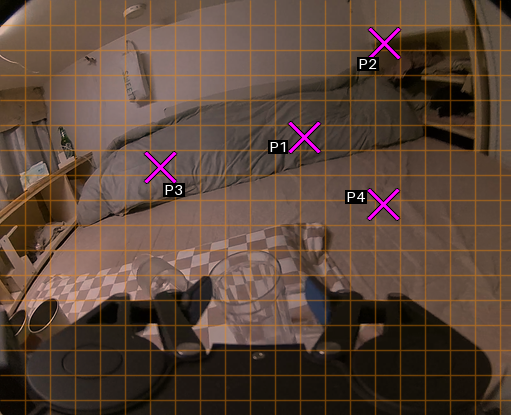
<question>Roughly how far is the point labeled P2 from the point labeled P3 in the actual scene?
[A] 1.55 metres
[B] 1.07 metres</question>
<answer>A</answer>
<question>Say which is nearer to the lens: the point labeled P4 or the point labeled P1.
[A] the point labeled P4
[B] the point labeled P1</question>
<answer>A</answer>
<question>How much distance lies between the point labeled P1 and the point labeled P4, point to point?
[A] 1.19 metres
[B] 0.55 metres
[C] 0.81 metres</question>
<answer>B</answer>
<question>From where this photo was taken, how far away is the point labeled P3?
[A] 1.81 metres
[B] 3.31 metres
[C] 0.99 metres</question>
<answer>C</answer>
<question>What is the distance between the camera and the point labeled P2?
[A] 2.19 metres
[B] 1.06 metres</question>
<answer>B</answer>
